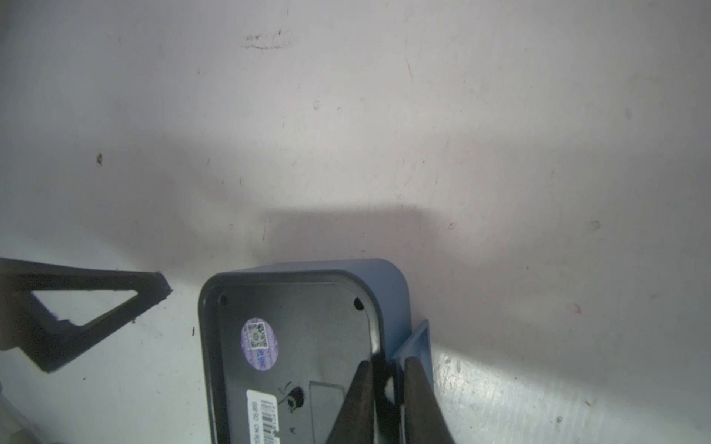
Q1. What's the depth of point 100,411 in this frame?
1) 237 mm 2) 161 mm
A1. 1

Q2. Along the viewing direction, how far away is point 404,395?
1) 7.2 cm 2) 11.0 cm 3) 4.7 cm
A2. 1

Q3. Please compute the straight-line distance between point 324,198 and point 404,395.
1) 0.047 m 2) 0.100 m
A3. 2

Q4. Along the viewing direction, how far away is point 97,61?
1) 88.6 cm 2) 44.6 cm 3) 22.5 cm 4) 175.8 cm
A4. 3

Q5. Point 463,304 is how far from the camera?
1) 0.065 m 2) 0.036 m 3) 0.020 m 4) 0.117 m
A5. 4

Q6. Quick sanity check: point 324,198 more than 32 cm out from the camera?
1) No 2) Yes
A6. 1

